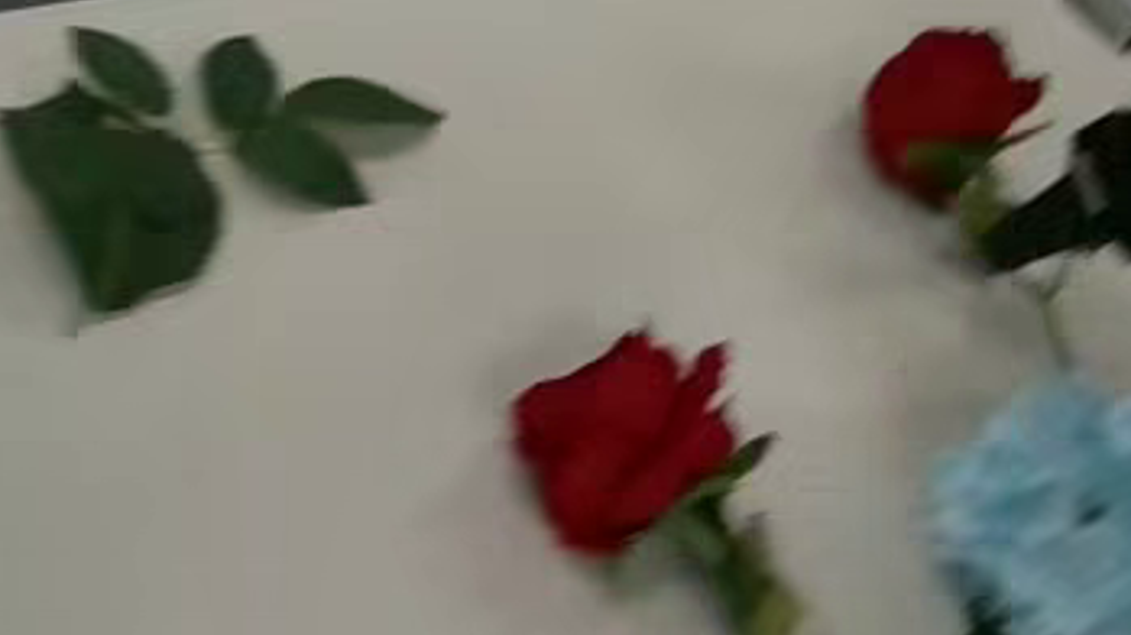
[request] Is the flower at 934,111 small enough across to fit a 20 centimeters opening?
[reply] yep
